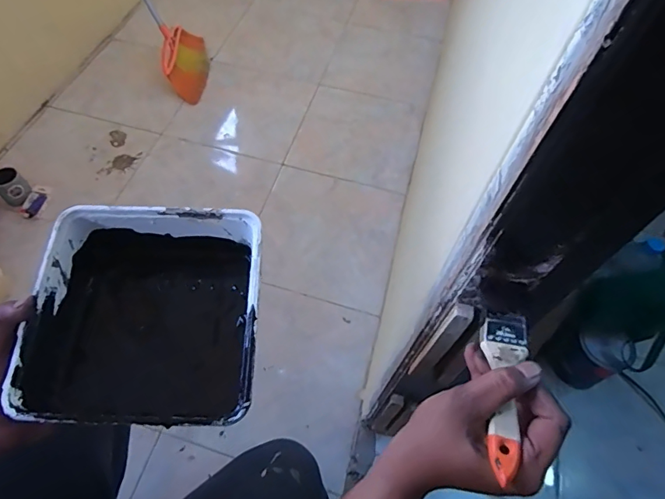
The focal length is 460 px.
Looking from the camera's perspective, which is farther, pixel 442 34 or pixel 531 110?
pixel 442 34

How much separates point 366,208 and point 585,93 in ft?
3.269

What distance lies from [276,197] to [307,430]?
62.8 centimetres

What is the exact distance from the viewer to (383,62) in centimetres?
161.8

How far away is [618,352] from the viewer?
3.100 ft

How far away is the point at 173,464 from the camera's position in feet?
2.877

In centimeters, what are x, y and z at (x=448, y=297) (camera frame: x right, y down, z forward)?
(12.1, 5.0, 49.2)

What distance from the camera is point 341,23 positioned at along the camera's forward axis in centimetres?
175.3

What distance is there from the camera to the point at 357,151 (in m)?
1.370

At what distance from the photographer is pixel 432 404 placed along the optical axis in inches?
14.00

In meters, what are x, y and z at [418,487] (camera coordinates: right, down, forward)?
(0.064, 0.179, 0.351)

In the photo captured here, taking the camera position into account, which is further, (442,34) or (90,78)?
(442,34)

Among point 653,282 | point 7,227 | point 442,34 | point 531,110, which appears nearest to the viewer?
point 531,110

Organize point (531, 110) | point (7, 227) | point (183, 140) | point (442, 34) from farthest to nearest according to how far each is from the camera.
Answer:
1. point (442, 34)
2. point (183, 140)
3. point (7, 227)
4. point (531, 110)

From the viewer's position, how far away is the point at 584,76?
0.276 meters

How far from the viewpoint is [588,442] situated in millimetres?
989

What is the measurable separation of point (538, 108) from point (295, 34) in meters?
1.542

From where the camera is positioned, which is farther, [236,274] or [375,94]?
[375,94]

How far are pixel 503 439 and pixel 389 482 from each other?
9.5 cm

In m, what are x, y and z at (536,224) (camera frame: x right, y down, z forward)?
(0.157, -0.020, 0.368)

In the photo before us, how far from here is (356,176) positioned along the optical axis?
4.357 feet

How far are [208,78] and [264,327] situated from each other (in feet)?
2.988

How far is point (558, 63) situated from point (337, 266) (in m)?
0.908
